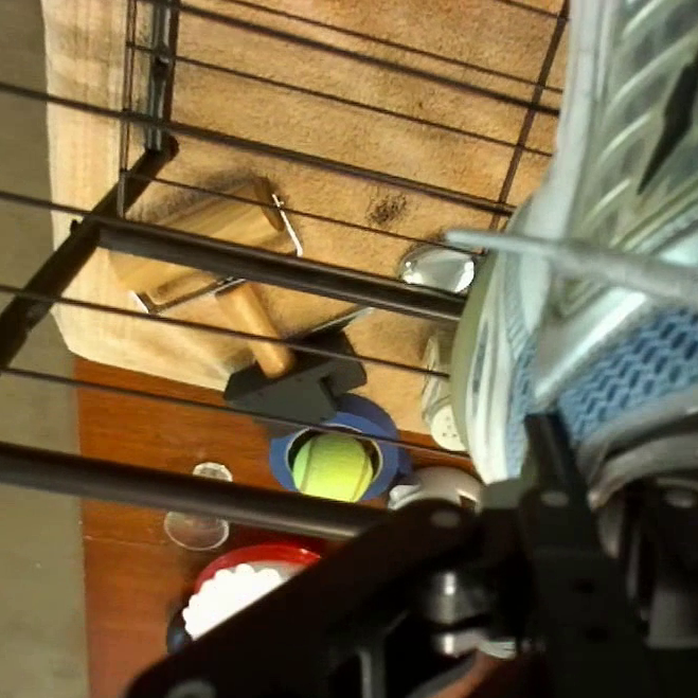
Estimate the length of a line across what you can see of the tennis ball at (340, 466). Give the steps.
True size ≈ 6.5 cm
Endpoints: (293, 459), (373, 472)
Apparent size = sqrt((373 - 293)^2 + (472 - 459)^2) = 81 px
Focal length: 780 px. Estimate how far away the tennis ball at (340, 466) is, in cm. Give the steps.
Depth = focal length * true size / apparent size = 780 * 6.5 / 81 = 62.6 cm
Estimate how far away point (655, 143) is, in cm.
14.2
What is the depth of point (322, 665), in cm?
9.2
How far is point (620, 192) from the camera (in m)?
0.146
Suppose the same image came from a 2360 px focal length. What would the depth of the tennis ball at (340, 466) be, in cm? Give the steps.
Depth = focal length * true size / apparent size = 2360 * 6.5 / 81 = 189.4 cm
